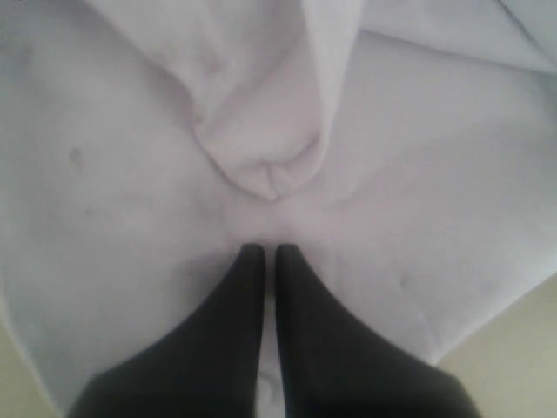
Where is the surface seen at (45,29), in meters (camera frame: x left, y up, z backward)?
(0.058, 0.040, -0.108)

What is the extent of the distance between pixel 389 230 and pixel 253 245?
0.159 feet

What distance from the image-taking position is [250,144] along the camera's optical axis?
12.3 cm

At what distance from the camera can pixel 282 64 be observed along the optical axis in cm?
12.6

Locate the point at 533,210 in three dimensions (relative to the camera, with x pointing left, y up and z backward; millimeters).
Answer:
(-92, -7, -155)

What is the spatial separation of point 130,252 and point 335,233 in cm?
6.1

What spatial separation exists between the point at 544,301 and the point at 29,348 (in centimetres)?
18.4

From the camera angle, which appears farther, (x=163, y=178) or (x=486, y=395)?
(x=486, y=395)

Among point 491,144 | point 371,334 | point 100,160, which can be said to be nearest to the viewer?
point 371,334

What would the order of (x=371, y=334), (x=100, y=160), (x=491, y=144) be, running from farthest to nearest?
(x=491, y=144), (x=100, y=160), (x=371, y=334)

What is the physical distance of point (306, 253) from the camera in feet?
0.438

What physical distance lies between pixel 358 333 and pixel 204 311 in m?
0.029

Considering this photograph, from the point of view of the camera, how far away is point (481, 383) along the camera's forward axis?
170mm

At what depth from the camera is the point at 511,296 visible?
5.96 inches

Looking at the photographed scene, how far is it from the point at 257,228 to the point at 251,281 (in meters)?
0.036

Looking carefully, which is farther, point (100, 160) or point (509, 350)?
point (509, 350)

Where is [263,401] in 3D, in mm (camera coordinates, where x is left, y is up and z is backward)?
(4, -65, -132)

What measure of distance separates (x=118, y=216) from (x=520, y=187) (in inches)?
5.35

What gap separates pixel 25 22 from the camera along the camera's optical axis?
0.356 ft

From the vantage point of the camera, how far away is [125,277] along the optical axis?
0.118 metres

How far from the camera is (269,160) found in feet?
0.414

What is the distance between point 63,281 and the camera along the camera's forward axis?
4.46 inches
